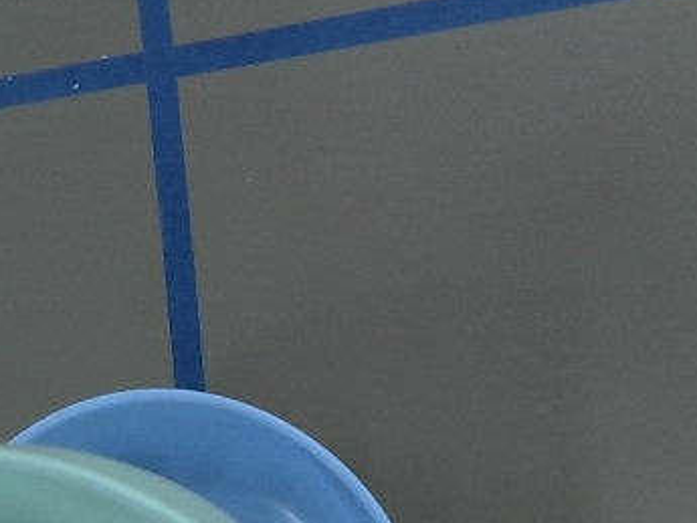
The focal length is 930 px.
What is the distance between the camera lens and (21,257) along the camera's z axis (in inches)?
11.89

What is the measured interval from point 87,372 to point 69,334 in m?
0.014

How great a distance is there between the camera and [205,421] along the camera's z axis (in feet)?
0.819

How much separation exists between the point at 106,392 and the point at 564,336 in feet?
0.469

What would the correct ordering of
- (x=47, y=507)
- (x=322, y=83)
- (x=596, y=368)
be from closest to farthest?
(x=47, y=507) < (x=596, y=368) < (x=322, y=83)

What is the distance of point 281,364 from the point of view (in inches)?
11.18

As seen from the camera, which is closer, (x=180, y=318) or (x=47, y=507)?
(x=47, y=507)

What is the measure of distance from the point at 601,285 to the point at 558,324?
0.053 feet

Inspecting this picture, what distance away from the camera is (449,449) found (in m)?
0.273

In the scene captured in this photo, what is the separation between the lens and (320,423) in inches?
11.03

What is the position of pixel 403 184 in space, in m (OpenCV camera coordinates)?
(0.016, -0.023, 0.283)

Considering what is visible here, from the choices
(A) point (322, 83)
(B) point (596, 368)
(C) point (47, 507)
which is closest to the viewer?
(C) point (47, 507)

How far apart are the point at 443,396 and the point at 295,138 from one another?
9.1 centimetres

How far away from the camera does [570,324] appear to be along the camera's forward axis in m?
0.271

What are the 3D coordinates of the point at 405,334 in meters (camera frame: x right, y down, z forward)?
(0.017, 0.022, 0.278)

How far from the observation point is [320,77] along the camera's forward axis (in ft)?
0.953

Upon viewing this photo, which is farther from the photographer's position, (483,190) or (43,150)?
(43,150)

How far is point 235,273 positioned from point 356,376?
0.050m

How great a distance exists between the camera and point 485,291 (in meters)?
0.276

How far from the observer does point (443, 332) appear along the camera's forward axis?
0.277m

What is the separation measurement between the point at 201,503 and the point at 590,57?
175 mm

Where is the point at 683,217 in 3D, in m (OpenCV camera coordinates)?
(0.094, -0.012, 0.268)

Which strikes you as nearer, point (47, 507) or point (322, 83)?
point (47, 507)
